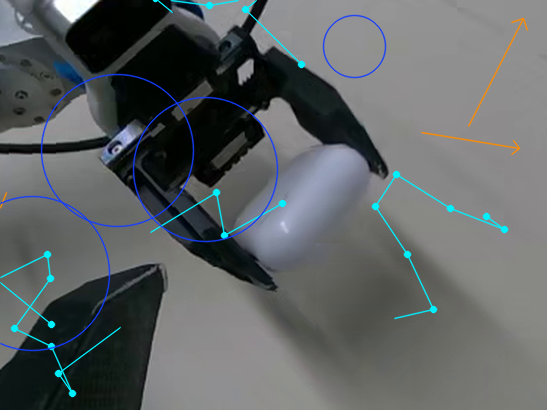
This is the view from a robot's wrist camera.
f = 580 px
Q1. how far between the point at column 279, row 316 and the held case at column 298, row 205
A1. 10 centimetres

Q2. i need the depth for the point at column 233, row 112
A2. 25 centimetres

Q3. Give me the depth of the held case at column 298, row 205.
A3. 21 centimetres

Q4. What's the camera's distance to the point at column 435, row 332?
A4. 27 centimetres

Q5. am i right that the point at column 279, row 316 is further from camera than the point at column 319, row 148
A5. yep

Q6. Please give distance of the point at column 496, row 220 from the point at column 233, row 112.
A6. 15 centimetres

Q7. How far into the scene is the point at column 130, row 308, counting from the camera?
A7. 9 centimetres

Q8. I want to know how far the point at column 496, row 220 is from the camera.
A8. 29 centimetres

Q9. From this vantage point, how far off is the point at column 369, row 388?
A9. 26 centimetres

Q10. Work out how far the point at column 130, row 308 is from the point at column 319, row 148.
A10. 15 centimetres

